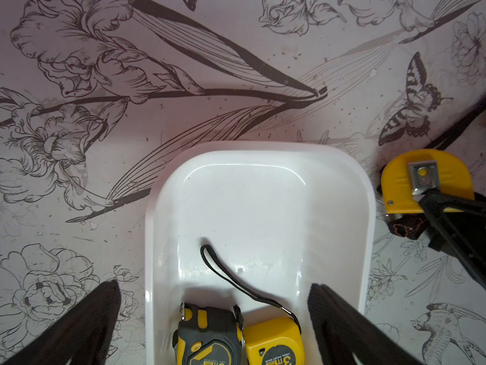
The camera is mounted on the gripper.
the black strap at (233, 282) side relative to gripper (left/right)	Right
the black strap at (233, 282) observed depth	215 millimetres
